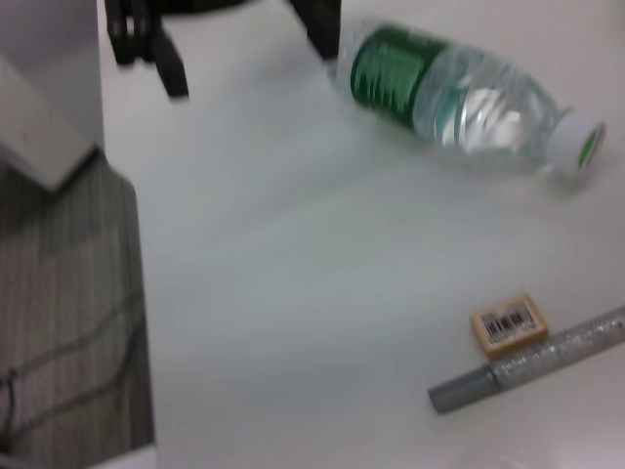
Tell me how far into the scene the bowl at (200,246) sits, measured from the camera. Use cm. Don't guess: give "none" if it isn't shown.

none

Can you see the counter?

yes

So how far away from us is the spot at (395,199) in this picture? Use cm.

37.5

